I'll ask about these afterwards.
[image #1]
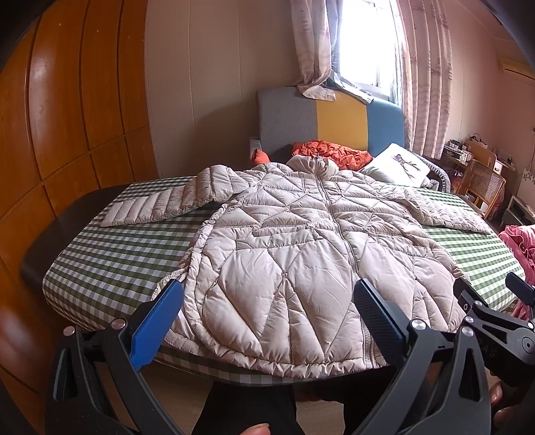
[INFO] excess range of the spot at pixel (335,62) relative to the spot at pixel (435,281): 84.6 centimetres
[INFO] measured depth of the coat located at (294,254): 30.4 centimetres
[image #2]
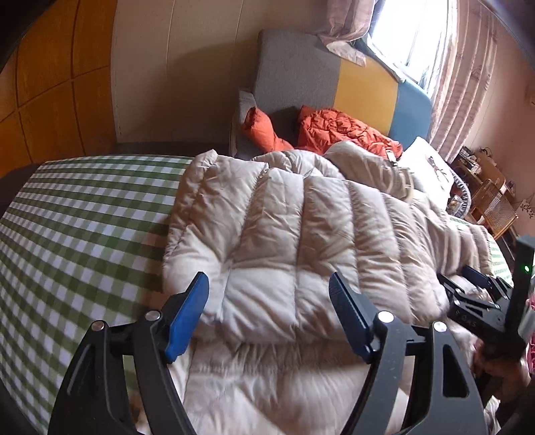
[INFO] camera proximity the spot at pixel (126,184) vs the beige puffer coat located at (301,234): the beige puffer coat located at (301,234)
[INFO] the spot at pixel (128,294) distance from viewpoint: 13.4 centimetres
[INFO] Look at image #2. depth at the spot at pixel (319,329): 10.7 centimetres
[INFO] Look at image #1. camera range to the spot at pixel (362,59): 112.3 centimetres
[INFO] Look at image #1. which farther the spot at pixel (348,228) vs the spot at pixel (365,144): the spot at pixel (365,144)
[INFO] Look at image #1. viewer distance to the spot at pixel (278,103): 110.1 centimetres
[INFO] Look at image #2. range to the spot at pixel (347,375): 9.9 centimetres
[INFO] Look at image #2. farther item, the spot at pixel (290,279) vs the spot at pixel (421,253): the spot at pixel (421,253)
